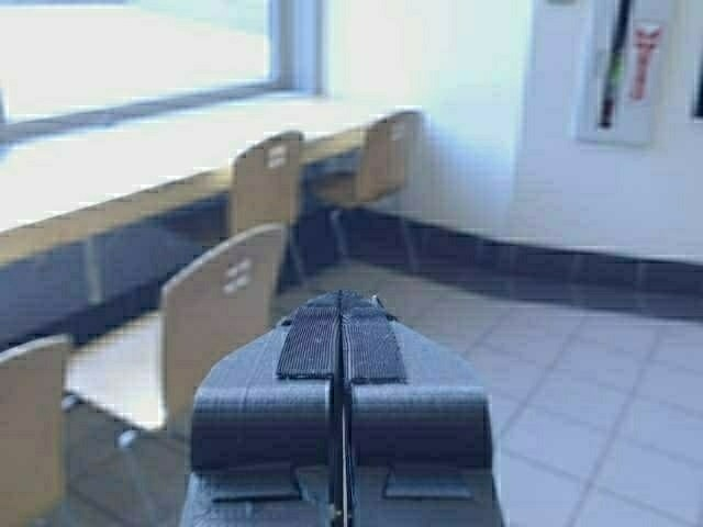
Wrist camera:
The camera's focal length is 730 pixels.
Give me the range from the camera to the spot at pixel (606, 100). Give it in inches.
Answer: 109.5in.
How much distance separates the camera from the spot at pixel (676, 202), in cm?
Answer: 286.9cm.
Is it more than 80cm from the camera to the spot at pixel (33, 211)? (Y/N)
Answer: Y.
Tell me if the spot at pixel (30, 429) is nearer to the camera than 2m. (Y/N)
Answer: Y.
